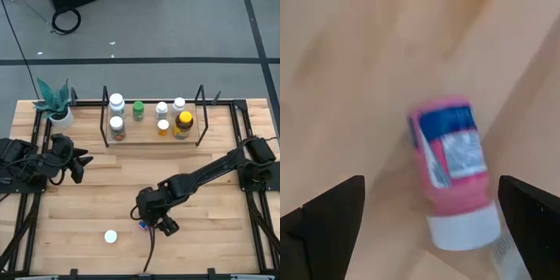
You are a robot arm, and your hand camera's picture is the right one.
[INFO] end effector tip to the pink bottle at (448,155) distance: 2.6 centimetres.
